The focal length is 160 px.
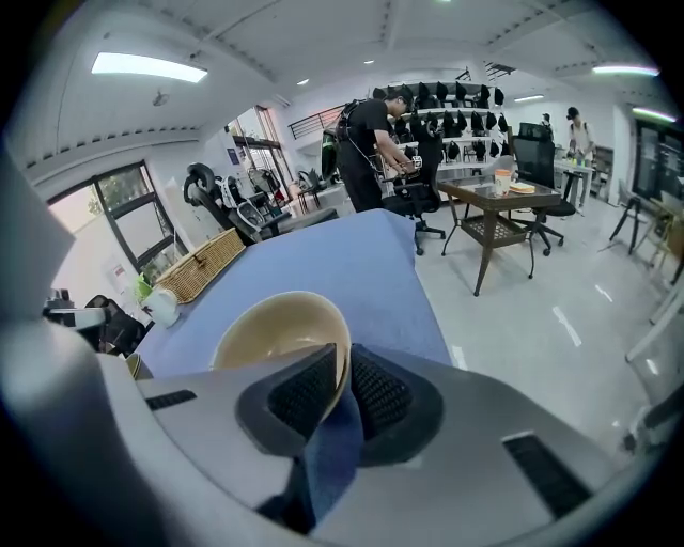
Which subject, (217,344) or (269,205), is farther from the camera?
(269,205)

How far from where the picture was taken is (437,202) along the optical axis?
4.239 feet

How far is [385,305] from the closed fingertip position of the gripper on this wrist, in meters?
0.09

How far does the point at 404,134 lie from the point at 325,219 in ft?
6.83

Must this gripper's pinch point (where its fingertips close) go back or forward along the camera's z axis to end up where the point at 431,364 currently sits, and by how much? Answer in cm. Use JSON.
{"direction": "back", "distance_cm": 3.6}

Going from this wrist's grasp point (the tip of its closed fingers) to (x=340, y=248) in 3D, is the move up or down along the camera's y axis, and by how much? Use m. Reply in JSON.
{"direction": "up", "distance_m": 0.093}

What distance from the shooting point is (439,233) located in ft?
5.48

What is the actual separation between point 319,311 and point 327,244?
247 mm

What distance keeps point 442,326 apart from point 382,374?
1010 millimetres

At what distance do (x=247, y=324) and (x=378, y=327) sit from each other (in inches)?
5.02

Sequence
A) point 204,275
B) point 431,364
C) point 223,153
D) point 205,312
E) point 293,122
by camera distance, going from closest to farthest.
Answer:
1. point 431,364
2. point 205,312
3. point 204,275
4. point 223,153
5. point 293,122

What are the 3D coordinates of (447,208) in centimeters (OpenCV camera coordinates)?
(157.4, -91.3, 215.5)

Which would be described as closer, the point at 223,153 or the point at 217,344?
the point at 217,344

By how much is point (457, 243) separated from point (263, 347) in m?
1.83

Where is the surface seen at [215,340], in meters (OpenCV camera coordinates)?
(-0.204, 0.114, 0.201)

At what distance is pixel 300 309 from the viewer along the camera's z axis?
13.8 centimetres

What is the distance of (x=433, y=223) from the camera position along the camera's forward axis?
6.167ft

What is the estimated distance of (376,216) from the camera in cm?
41.9

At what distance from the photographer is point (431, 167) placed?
1165mm

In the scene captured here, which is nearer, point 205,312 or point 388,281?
point 388,281

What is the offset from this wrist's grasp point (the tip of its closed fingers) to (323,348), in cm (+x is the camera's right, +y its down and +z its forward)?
(-0.7, -0.1, -1.0)

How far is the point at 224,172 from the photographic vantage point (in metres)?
2.89

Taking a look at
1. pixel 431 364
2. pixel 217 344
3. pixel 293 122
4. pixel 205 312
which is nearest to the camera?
pixel 431 364

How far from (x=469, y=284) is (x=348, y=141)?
4.856 feet

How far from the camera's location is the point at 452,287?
105.2 cm

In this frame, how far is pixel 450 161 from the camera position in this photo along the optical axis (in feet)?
6.07

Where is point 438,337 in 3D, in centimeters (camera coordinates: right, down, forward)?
(8.4, 6.2, 12.6)
